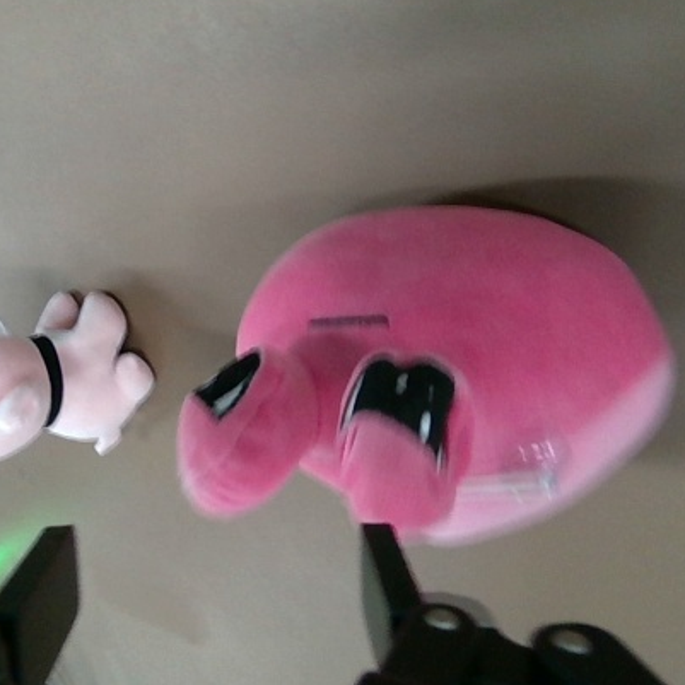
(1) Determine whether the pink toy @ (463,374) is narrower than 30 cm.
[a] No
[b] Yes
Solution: b
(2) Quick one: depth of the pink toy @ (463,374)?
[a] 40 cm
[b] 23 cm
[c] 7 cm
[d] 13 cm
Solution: b
